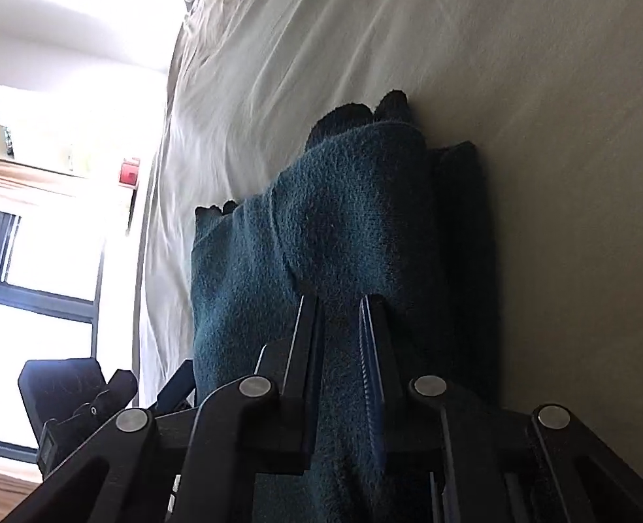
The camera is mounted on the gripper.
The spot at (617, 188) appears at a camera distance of 77 millimeters.
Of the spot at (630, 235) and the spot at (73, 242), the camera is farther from the spot at (73, 242).
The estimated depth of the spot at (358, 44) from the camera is 189 millimeters.
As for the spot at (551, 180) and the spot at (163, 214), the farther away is the spot at (163, 214).
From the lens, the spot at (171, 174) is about 680 millimeters away.
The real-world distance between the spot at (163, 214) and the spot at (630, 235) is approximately 714 millimeters.
